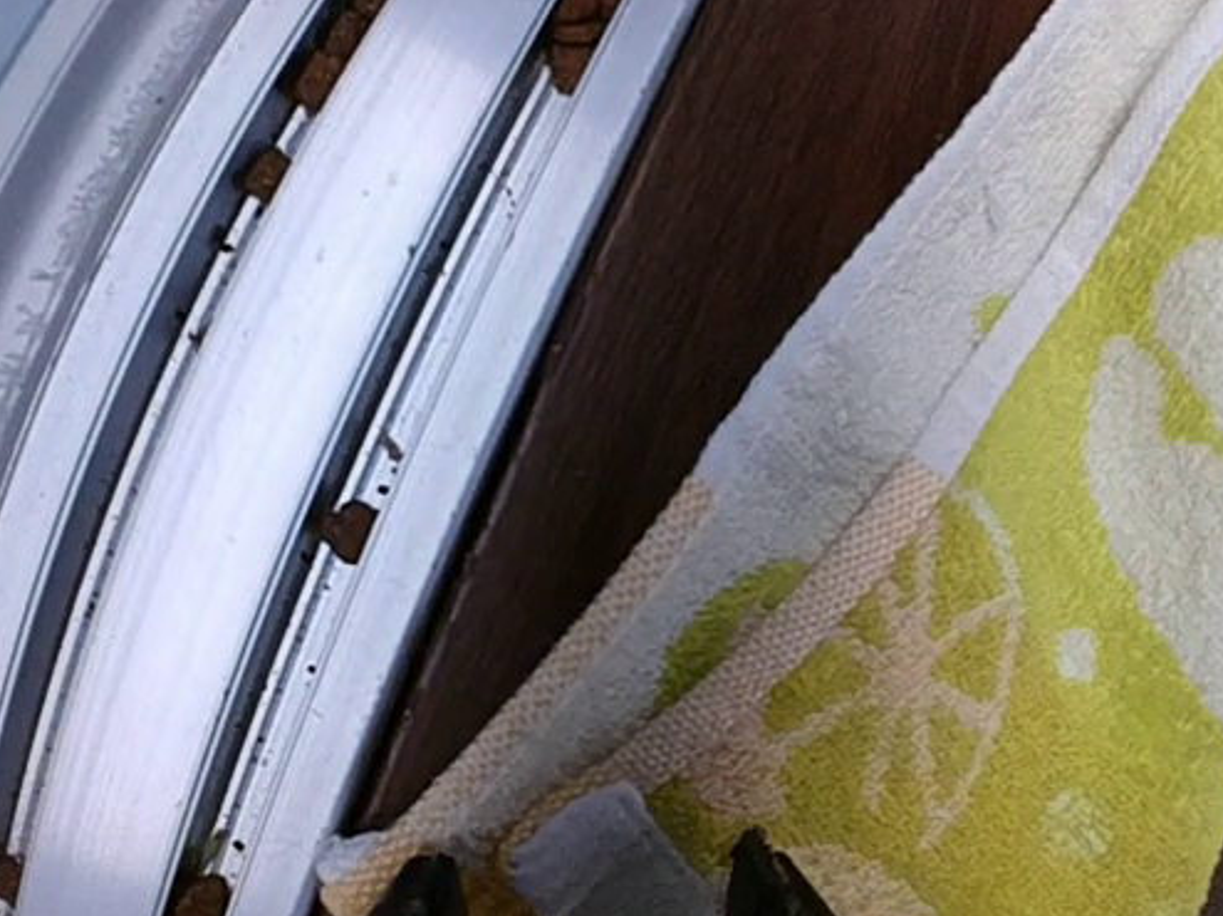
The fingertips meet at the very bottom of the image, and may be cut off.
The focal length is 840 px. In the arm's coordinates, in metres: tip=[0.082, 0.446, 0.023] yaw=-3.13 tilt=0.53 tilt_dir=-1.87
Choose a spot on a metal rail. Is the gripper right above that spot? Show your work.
Metal rail: pixel (276, 350)
Where the gripper would land: (597, 889)
Offset right in the picture: about -0.039 m
Offset up in the picture: about 0.068 m
Picture right, in the arm's axes = (cos(yaw), sin(yaw)) = (cos(-3.13), sin(-3.13)) = (-1.000, -0.012)
Picture up, in the arm's axes = (-sin(yaw), cos(yaw)) = (0.012, -1.000)
Move = offset right * picture right + offset up * picture up = -0.039 * (-1.000, -0.012) + 0.068 * (0.012, -1.000) = (0.040, -0.068) m
Target = tip + move = (0.082, 0.446) + (0.040, -0.068) = (0.122, 0.378) m
Distance to move = sqrt(0.040^2 + (-0.068)^2) = 0.079 m
Lined up (within 0.02 m)? 0.079 >= 0.02, so no
